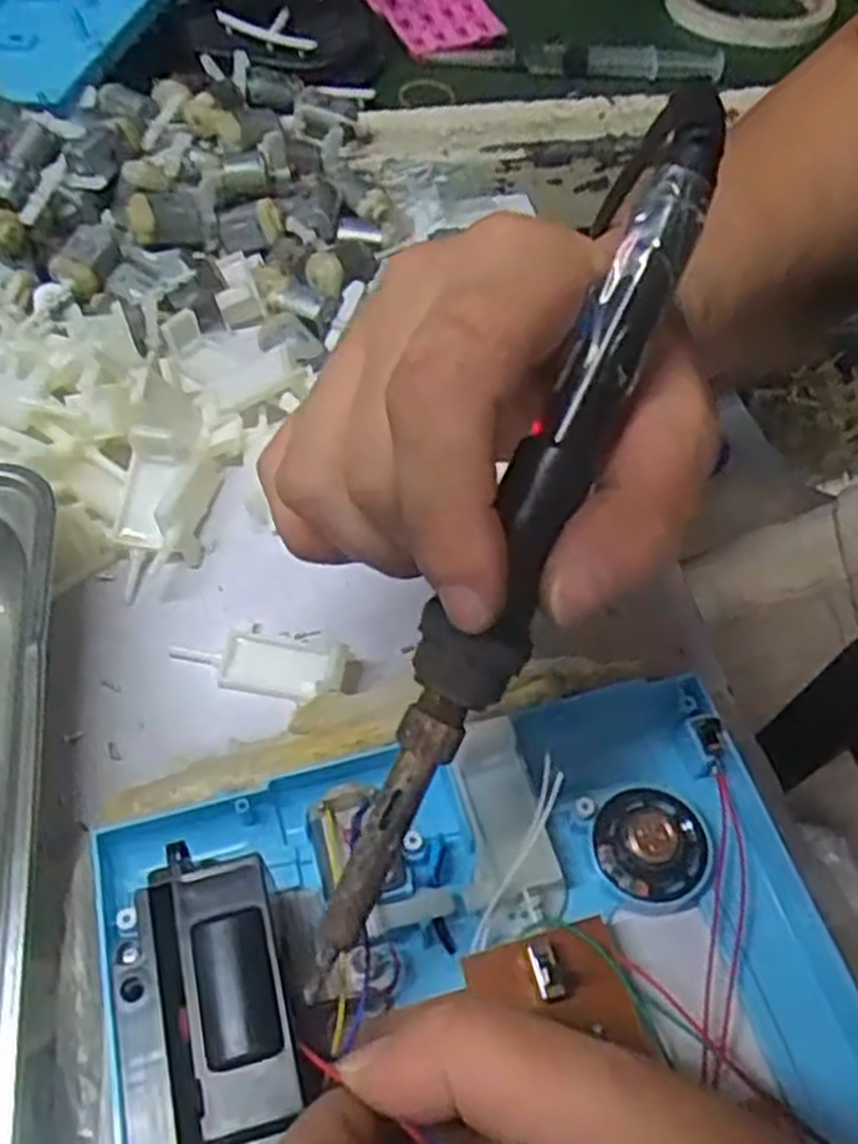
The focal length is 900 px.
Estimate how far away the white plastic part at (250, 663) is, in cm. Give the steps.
Edges: (168, 653), (353, 664)
True size across the view ≈ 5.9 cm
Size in pixels = √((353 − 168)² + (664 − 653)²) = 185 px
Distance = focal length × true size / size in pixels = 900 × 5.9 / 185 = 28.7 cm
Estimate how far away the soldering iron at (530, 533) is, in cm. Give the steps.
Edges: (716, 92), (315, 997)
True size across the view ≈ 19.5 cm
Size in pixels = √((716 − 315)² + (997 − 92)²) = 990 px
Distance = focal length × true size / size in pixels = 900 × 19.5 / 990 = 17.7 cm
